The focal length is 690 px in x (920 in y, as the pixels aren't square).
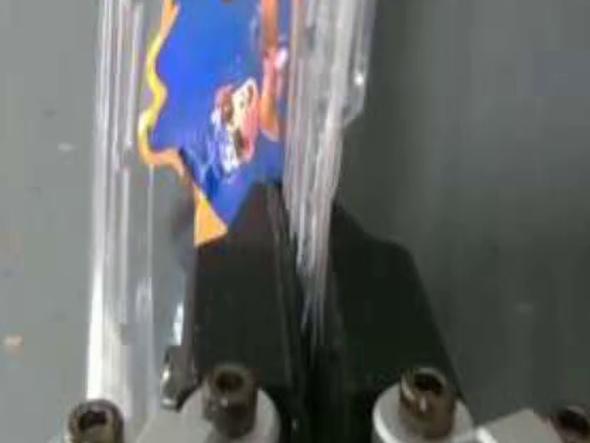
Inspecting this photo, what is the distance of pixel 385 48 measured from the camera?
0.176 metres

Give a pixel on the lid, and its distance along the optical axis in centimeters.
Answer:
[229, 29], 16.3 centimeters

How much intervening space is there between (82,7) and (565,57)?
199 millimetres

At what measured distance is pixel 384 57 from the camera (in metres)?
0.176

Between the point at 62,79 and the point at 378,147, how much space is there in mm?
160

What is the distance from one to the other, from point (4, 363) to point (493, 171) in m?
0.199

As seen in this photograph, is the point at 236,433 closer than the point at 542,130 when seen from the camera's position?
Yes

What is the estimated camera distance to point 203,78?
166 millimetres

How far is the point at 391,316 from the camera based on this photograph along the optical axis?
0.107 m

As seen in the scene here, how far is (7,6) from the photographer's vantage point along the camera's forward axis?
1.071 ft

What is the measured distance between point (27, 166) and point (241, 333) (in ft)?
0.685

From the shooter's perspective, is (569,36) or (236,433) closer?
(236,433)

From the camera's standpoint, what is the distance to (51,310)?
249 millimetres

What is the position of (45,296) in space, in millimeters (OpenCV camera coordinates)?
(-95, 22, 254)

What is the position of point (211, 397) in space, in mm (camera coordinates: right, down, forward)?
(-11, 17, 89)

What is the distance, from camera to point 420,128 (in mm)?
166

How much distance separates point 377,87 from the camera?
6.93 inches
